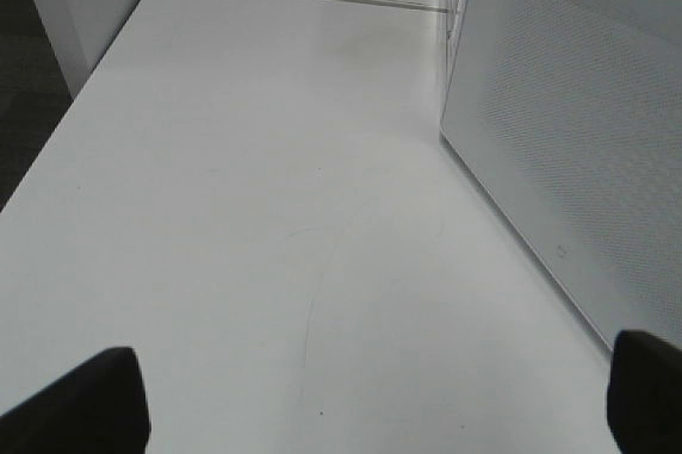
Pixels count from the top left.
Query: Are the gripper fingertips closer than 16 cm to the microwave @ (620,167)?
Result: No.
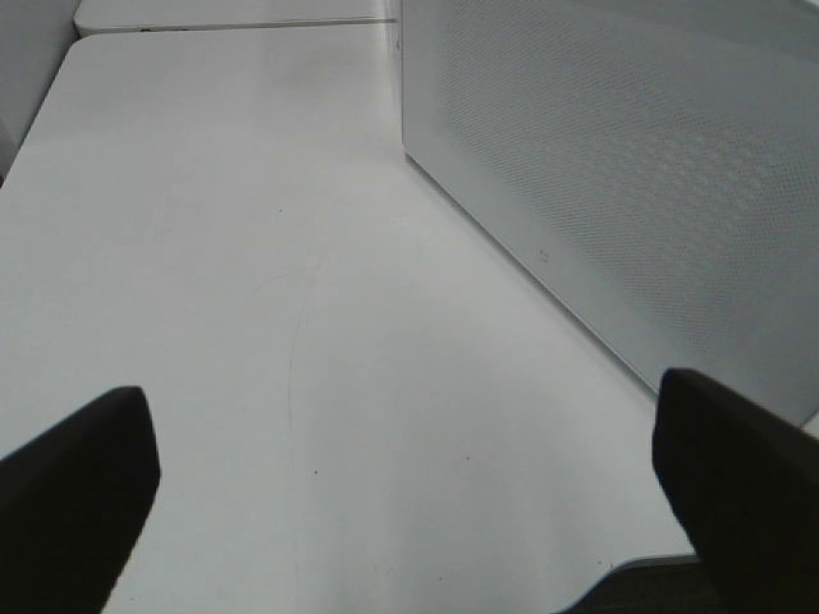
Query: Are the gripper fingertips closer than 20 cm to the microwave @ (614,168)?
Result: No.
